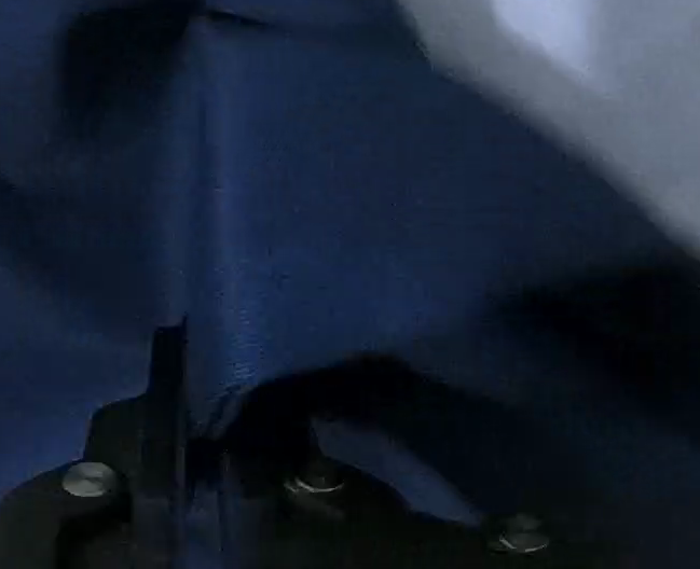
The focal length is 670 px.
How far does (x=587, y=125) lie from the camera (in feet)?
0.386

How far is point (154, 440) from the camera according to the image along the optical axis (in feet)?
0.256

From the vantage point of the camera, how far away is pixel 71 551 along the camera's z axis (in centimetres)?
6.2

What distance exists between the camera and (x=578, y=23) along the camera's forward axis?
0.121 m

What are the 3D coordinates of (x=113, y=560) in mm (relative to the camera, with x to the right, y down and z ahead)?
(-23, 30, 63)

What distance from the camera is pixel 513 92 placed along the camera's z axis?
0.123m

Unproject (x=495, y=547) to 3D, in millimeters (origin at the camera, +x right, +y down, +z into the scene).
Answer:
(17, 28, 66)

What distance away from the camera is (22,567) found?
5.4cm

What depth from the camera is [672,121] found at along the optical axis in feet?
0.370

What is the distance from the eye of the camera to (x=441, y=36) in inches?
5.14

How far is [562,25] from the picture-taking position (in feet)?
0.402
